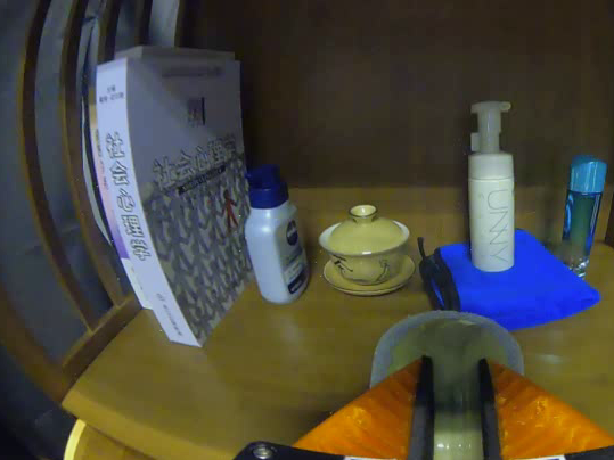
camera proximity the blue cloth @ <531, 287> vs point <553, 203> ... the blue cloth @ <531, 287>
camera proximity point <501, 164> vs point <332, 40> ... point <501, 164>
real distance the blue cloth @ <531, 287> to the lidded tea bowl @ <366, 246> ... 5.7 inches
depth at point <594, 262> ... 12.0 inches
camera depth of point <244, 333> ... 12.3 inches
